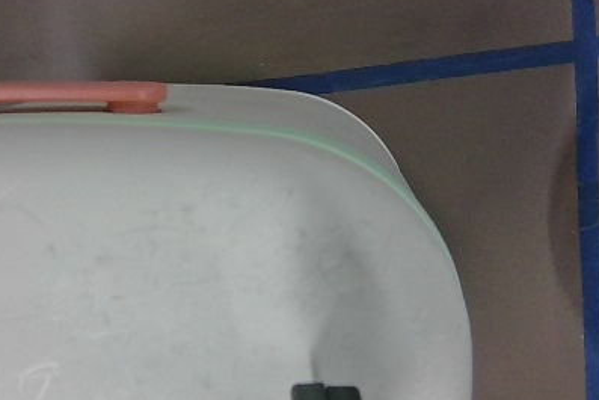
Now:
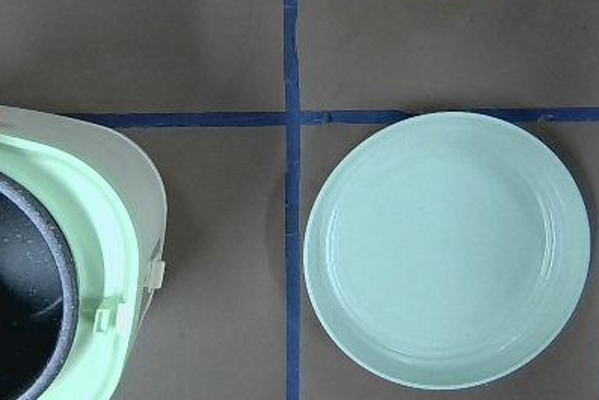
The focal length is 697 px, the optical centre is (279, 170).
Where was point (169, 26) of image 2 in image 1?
out of view
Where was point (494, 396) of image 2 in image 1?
out of view
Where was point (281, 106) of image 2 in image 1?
[566, 33]
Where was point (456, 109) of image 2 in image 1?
out of view
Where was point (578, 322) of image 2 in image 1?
out of view
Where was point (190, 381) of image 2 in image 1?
out of view
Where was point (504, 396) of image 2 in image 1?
out of view
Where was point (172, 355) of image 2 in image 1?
out of view
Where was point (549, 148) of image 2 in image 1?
out of view
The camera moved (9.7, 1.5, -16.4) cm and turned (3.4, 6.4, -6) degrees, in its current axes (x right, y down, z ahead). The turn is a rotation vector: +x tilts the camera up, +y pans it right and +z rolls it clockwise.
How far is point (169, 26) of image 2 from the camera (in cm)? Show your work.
Match in image 1: out of view, so can't triangulate
Depth by eye ≈ 48.7 cm
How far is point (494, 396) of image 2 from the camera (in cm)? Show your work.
Match in image 1: out of view, so can't triangulate
Depth by eye ≈ 53.5 cm
